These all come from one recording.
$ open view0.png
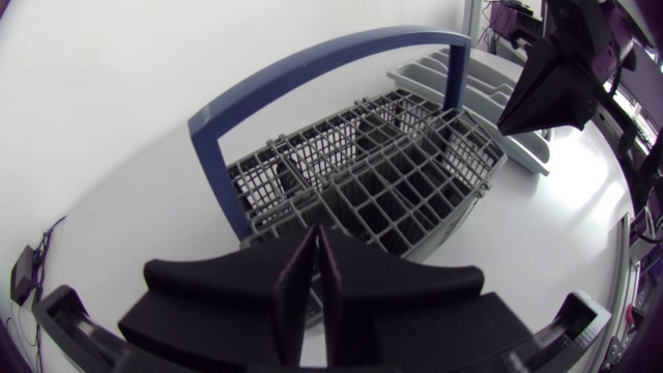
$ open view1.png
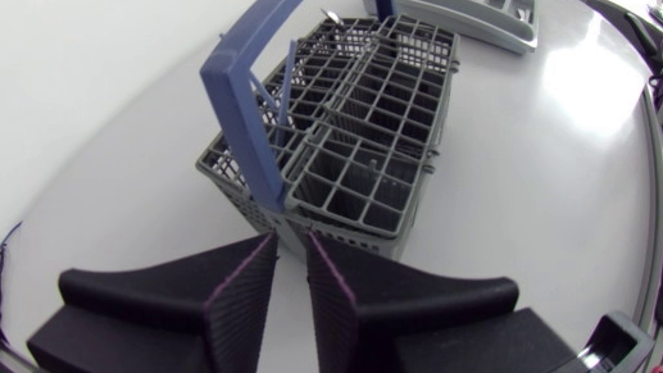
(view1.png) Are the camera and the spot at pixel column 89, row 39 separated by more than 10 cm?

Yes

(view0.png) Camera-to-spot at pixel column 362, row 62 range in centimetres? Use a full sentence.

The spot at pixel column 362, row 62 sits about 59.4 cm away.

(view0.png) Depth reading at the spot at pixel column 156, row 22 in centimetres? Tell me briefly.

I'd say 32.3 cm.

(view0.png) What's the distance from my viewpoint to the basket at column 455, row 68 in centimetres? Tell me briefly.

The depth is 16.7 cm.

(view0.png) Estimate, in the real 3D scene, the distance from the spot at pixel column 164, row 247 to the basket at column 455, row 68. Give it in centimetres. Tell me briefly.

I'd say 41.3 cm.

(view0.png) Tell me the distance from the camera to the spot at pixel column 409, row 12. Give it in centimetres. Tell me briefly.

I'd estimate 73.9 cm.

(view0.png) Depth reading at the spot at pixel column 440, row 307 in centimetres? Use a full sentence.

The camera is 3.5 cm from the spot at pixel column 440, row 307.

